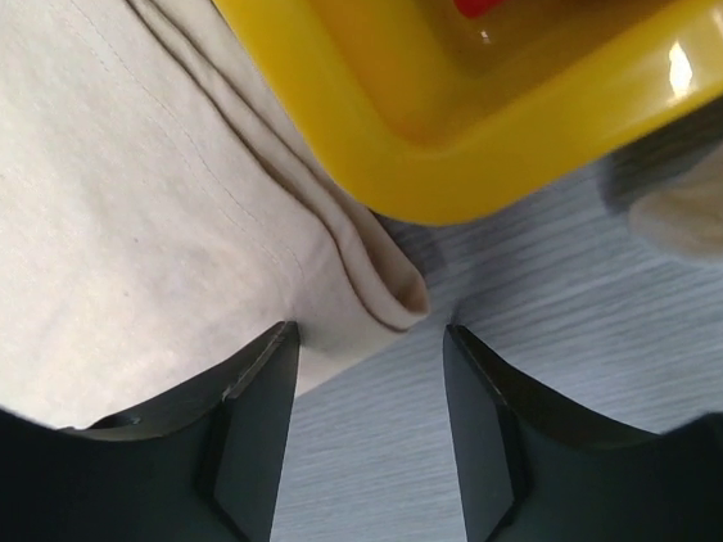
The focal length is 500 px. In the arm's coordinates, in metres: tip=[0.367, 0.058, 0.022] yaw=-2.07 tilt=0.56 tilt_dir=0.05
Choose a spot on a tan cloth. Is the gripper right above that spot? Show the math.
Tan cloth: at (153, 217)
Spot straight below the gripper: (373, 327)
Offset right in the picture ≈ -0.077 m
Offset up in the picture ≈ 0.028 m
Picture right, in the arm's axes = (cos(yaw), sin(yaw)) = (cos(-2.07), sin(-2.07)) = (-0.479, -0.878)
Picture up, in the arm's axes = (-sin(yaw), cos(yaw)) = (0.878, -0.479)
Move = offset right × picture right + offset up × picture up = -0.077 × (-0.479, -0.878) + 0.028 × (0.878, -0.479) = (0.061, 0.054) m
Goal = tip + move = (0.367, 0.058) + (0.061, 0.054) = (0.428, 0.112) m
Length of the move = √(0.061² + 0.054²) = 0.081 m
Lined up (within 0.02 m)? 0.081 ≥ 0.02, so no
